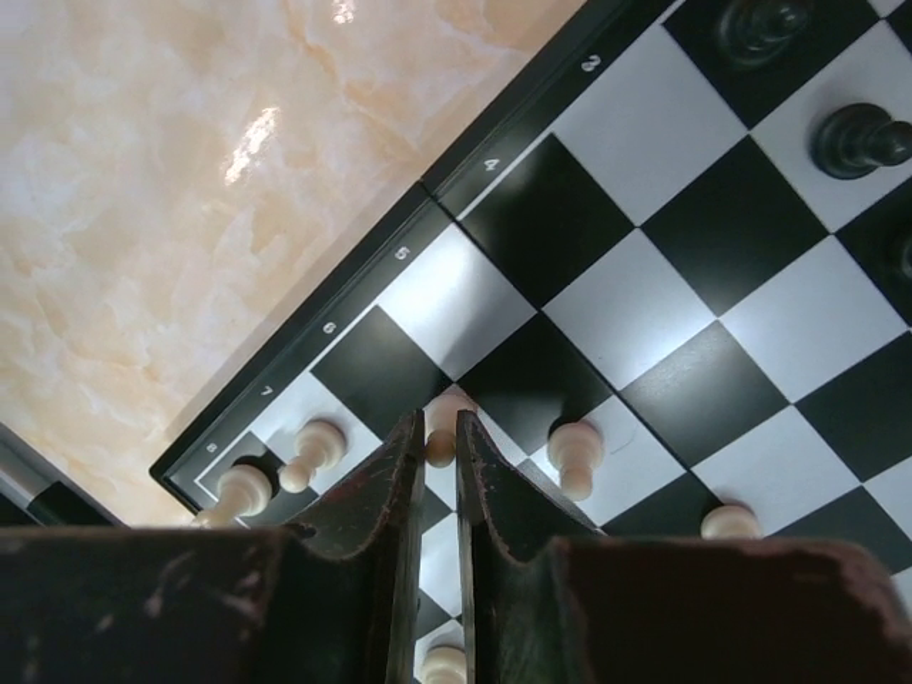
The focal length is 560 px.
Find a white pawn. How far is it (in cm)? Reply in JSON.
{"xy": [321, 448], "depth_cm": 16.8}
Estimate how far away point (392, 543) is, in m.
0.069
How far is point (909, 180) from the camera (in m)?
0.124
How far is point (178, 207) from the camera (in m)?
0.174
